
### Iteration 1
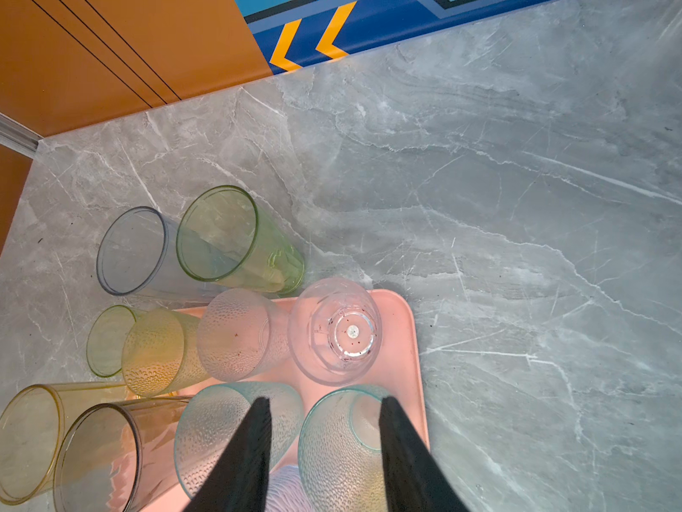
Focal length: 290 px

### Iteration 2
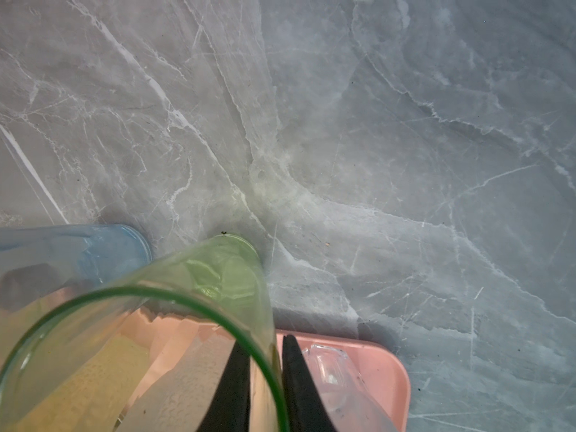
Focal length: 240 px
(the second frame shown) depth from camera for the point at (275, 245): The depth is 8.1 in.
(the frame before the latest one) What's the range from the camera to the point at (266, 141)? It's about 17.3 in away.
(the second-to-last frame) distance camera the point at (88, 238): 19.1 in or so.
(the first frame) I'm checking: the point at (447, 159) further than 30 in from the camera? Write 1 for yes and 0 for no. 0
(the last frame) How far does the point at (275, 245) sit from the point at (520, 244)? approx 7.9 in
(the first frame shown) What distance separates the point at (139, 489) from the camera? The depth is 8.1 in.
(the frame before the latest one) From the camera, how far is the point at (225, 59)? Looks like 18.7 in.
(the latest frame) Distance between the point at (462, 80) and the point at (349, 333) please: Looks like 8.3 in.
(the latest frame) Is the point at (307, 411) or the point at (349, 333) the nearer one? The point at (307, 411) is nearer the lens.
